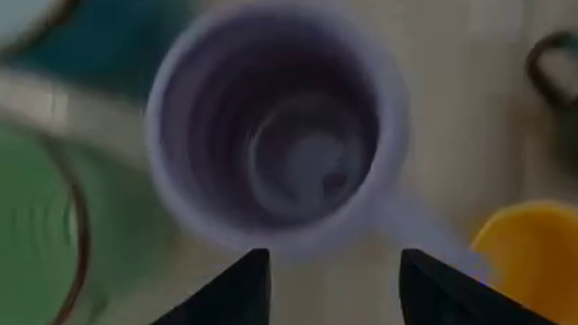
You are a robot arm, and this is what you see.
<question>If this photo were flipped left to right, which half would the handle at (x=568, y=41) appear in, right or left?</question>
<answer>left</answer>
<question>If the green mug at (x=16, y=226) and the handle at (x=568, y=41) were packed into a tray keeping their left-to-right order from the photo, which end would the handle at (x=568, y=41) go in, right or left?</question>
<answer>right</answer>
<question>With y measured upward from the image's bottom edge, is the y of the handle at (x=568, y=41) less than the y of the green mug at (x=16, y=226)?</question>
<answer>no</answer>
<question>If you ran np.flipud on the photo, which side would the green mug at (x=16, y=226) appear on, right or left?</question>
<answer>left</answer>
